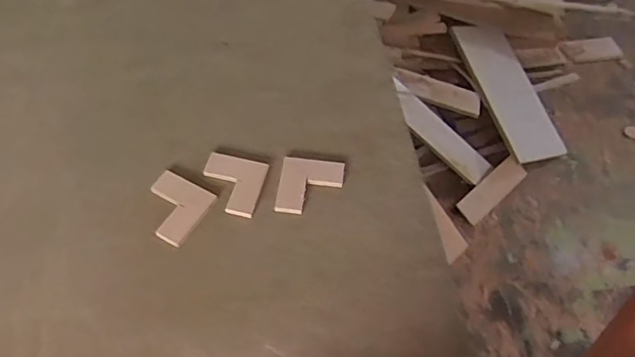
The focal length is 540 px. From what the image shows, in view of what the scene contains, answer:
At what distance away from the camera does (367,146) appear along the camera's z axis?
81.8 centimetres

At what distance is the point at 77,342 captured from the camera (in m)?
0.641

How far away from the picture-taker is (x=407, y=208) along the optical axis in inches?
29.58

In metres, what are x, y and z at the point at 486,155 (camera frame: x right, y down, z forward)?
(0.542, -0.074, 1.745)

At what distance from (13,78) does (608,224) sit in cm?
156.8

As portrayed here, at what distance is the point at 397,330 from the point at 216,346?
0.218 metres

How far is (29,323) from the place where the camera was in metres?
0.649

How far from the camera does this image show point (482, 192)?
64.28 inches

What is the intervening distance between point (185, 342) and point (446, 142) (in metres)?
1.205

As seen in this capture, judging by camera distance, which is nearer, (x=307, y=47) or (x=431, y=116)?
(x=307, y=47)

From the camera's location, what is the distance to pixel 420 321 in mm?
664

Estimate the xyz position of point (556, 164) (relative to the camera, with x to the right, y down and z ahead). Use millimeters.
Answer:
(739, -42, 1689)

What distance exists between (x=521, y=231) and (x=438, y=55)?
0.600 m

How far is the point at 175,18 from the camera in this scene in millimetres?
946

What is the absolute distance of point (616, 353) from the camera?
0.502 metres

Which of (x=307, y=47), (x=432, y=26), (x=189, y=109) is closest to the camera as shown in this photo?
(x=189, y=109)

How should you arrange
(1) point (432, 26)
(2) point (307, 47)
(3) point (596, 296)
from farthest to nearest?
(1) point (432, 26)
(3) point (596, 296)
(2) point (307, 47)

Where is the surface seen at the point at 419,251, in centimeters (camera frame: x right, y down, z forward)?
(13.6, 9.7, 71.9)

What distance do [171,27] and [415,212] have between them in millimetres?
538

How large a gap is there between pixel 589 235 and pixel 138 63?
1313mm

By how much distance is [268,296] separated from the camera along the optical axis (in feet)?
2.189

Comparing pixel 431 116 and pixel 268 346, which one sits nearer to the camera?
pixel 268 346

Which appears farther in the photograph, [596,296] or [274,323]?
[596,296]
